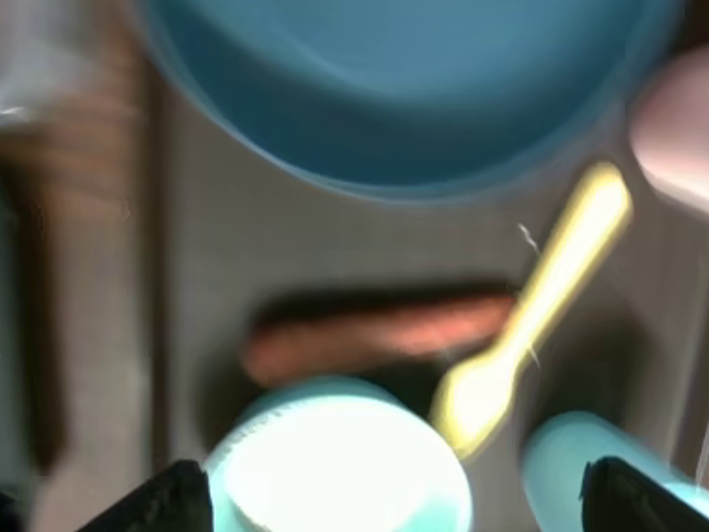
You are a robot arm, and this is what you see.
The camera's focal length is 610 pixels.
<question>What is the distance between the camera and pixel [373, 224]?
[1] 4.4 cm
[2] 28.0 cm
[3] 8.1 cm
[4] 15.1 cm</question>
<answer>2</answer>
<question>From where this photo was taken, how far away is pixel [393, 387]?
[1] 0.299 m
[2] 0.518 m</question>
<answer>1</answer>
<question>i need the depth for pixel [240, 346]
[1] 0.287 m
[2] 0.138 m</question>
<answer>1</answer>
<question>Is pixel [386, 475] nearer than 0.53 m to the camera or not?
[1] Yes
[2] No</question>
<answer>1</answer>
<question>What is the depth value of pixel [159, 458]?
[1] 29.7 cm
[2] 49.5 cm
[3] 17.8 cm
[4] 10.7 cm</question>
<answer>1</answer>
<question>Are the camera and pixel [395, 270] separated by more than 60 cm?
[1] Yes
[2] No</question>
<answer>2</answer>
